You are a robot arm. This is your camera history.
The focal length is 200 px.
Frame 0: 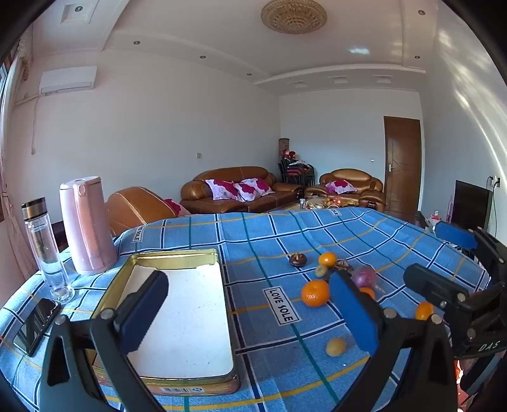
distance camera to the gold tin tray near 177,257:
39 cm
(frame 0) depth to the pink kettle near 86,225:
29 cm
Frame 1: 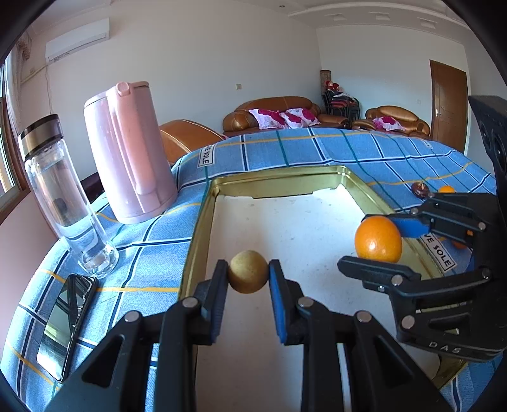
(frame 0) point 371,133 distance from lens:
326 cm
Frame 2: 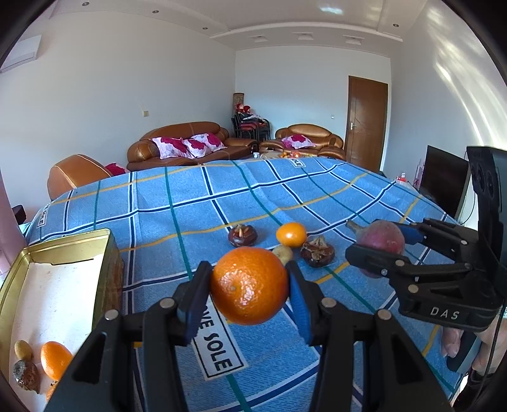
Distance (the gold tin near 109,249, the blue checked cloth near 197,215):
17 cm
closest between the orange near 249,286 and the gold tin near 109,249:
the orange
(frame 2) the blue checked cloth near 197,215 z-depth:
32 cm
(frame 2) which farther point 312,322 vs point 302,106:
point 302,106
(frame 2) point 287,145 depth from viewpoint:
317 cm
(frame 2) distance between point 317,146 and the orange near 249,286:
361 cm
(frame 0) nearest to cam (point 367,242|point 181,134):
point 367,242
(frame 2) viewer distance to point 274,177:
42 cm
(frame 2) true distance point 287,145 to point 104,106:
292 cm
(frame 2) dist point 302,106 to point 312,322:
434 cm
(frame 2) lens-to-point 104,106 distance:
163 cm
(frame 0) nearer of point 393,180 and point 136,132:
point 136,132
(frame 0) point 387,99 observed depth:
277 cm
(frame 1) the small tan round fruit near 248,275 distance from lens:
11 cm
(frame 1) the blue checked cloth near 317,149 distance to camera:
37 cm
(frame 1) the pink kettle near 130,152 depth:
20 cm
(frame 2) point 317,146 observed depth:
321 cm
